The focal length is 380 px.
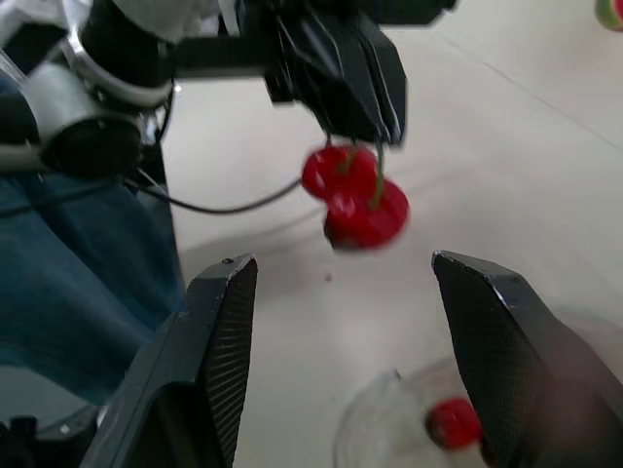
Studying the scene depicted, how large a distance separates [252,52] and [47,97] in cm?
19.5

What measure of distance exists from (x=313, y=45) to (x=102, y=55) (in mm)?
199

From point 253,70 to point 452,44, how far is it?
41.6 centimetres

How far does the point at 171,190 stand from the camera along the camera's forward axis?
0.45m

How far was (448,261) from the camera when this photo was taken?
10.2 centimetres

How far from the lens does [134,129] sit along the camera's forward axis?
285 mm

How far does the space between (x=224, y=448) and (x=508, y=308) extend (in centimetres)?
5.5

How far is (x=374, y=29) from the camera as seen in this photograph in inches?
4.32

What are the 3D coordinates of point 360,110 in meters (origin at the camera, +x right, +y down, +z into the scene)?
(0.012, -0.030, 0.093)

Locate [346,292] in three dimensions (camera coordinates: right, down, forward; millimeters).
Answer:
(27, 45, 303)

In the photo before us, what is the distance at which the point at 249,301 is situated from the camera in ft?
0.36

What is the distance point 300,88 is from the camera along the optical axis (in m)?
0.12

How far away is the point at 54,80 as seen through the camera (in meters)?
0.26

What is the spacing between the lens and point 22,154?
0.26 m

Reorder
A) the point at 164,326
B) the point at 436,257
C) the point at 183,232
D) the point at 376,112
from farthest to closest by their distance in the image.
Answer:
the point at 183,232 > the point at 436,257 > the point at 376,112 > the point at 164,326

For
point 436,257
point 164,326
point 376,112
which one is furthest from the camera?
point 436,257

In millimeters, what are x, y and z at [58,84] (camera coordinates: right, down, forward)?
(-170, -101, 258)

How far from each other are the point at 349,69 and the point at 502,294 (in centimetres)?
6.4

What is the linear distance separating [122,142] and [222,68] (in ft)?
0.56

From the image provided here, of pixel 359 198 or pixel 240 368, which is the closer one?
pixel 240 368

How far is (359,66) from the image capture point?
0.321 ft

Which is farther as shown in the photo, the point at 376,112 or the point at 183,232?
the point at 183,232

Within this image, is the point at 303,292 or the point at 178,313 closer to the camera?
the point at 178,313
